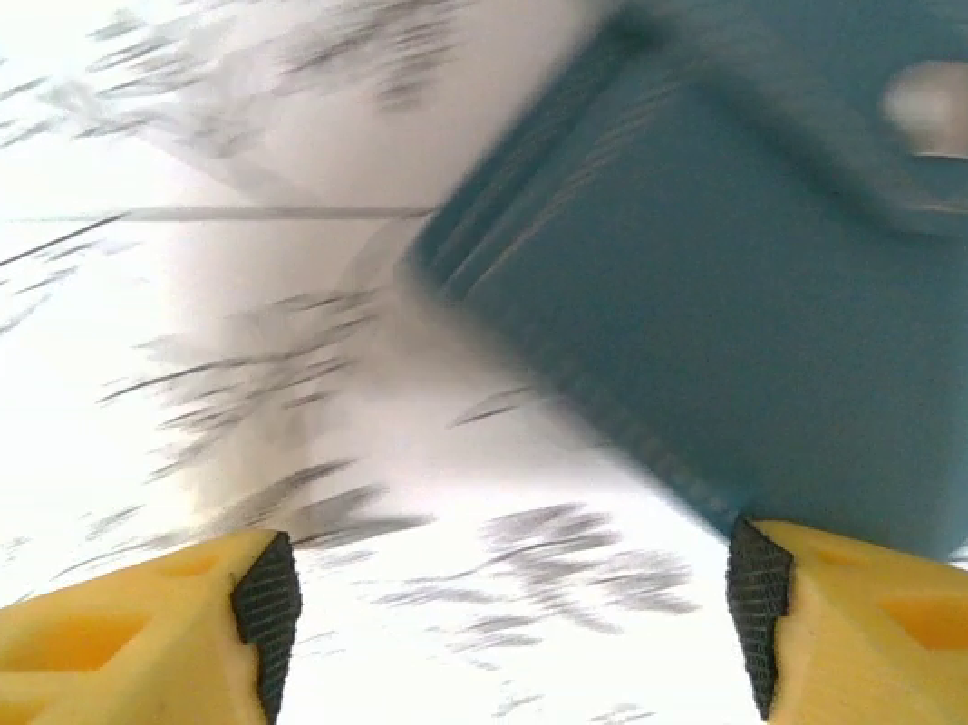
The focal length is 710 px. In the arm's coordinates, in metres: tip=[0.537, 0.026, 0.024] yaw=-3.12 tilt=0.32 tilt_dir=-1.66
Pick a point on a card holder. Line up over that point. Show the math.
Card holder: pixel (791, 272)
Where the gripper would land: (510, 532)
Error right in the picture ~ 0.038 m
Error up in the picture ~ 0.037 m
Picture right, in the arm's axes = (cos(yaw), sin(yaw)) = (cos(-3.12), sin(-3.12)) = (-1.000, -0.022)
Picture up, in the arm's axes = (-sin(yaw), cos(yaw)) = (0.022, -1.000)
Move = error right * picture right + error up * picture up = 0.038 * (-1.000, -0.022) + 0.037 * (0.022, -1.000) = (-0.037, -0.038) m
New position = tip + move = (0.537, 0.026) + (-0.037, -0.038) = (0.500, -0.012) m
Distance to move = sqrt((-0.037)**2 + (-0.038)**2) = 0.053 m
Lined up before the move (within 0.02 m)? 0.053 >= 0.02, so no
